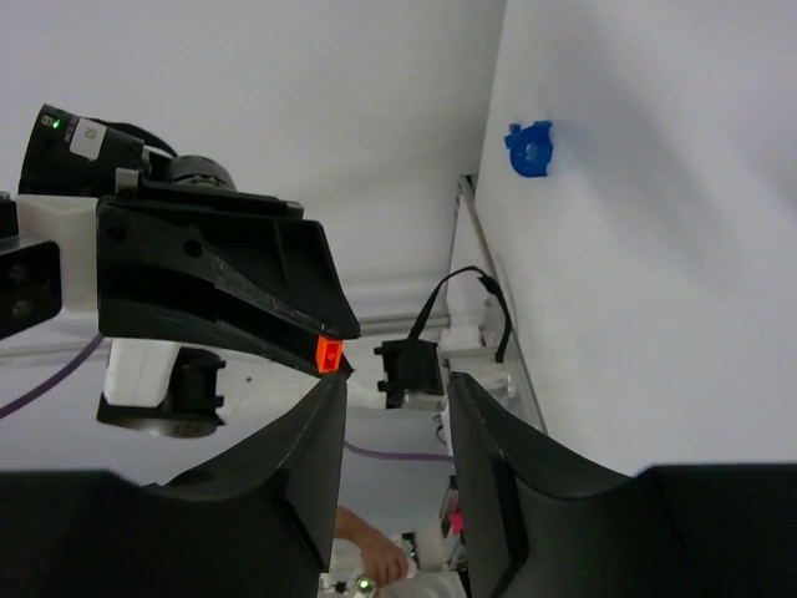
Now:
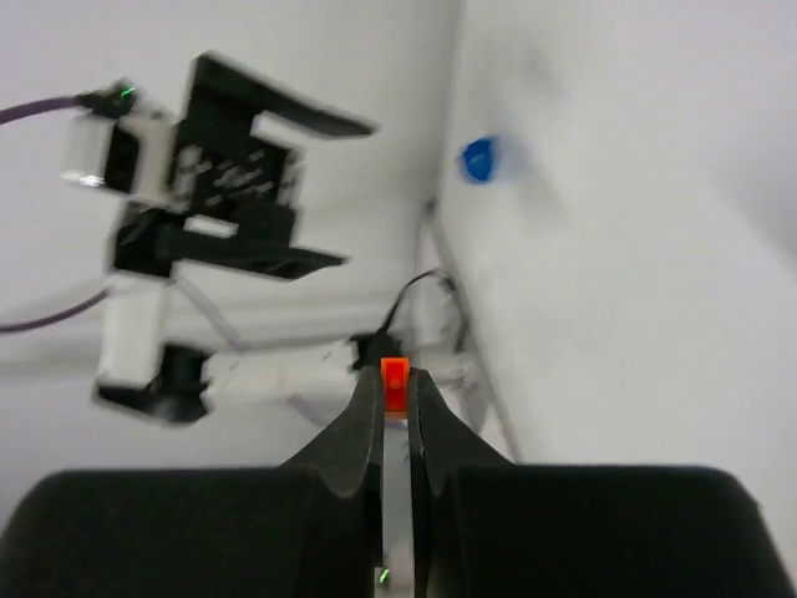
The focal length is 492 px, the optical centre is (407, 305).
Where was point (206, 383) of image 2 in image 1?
[221, 397]
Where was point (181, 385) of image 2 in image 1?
[194, 402]
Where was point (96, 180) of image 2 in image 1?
moved
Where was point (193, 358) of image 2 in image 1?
[207, 366]
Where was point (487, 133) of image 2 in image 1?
[542, 115]
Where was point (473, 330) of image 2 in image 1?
[515, 336]
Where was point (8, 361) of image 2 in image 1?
[34, 339]
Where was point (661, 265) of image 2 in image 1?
out of view
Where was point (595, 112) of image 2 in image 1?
[707, 121]
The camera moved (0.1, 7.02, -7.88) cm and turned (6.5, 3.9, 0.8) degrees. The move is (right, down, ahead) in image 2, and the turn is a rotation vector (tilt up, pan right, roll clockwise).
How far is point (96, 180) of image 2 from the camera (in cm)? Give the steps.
Match in image 1: it moved, so can't triangulate
Estimated depth ≈ 29.6 cm
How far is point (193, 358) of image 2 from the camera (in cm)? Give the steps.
Match in image 1: (207, 366)
Lens distortion: small
Without the rotation = (207, 366) rotated by (-6.5, -3.9, -0.8) degrees = (163, 430)
Parallax in y = 430 - 358 = 72 px
Pixels from centre = 430 - 305 = 125 px
Depth = (focal length × move down - pixels from centre × move ahead) / parallax = (492 × 7.02 - 125 × (-7.88)) / 72 = (3453.84 - (-985)) / 72 = 4438.84 / 72 = 61.7 cm
